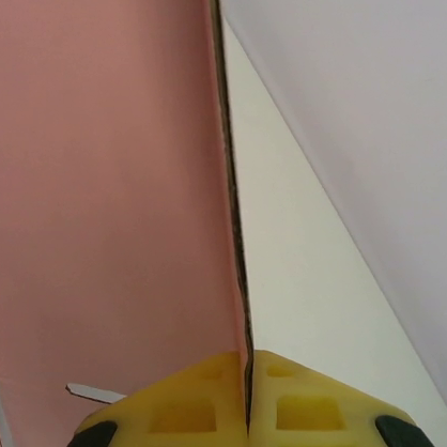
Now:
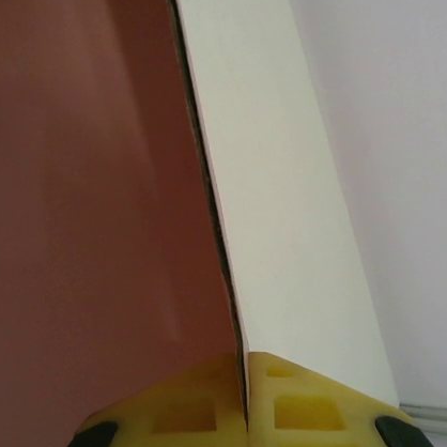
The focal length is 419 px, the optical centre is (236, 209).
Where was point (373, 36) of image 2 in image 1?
[323, 68]
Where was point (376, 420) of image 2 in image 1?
on the gripper
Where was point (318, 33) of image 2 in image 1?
[277, 77]
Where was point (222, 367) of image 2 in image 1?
on the gripper
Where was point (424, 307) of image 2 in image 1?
[442, 305]
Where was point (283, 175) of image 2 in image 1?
[257, 196]
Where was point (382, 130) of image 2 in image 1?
[353, 146]
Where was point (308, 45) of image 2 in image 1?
[272, 88]
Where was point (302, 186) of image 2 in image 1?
[280, 204]
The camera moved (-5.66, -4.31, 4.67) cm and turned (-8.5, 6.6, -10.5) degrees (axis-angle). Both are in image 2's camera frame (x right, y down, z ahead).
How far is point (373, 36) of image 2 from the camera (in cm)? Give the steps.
Same point in image 1: (323, 68)
Lens distortion: small
With the camera's turn undone = (323, 68) rotated by (8.5, -6.6, 10.5) degrees = (308, 14)
Disparity in x = 308 - 373 = -65 px
Pixels from centre = 308 - 236 = 72 px
Depth = (focal length · move right - pixels from centre · move ahead) / disparity = (419 · (-5.66) - 72 · 4.67) / (-65) = (-2371.54 - 336.24) / (-65) = -2707.78 / (-65) = 41.7 cm
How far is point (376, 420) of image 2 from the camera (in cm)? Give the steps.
Same point in image 1: it moves with the camera, so can't triangulate
Depth ≈ 6.3 cm
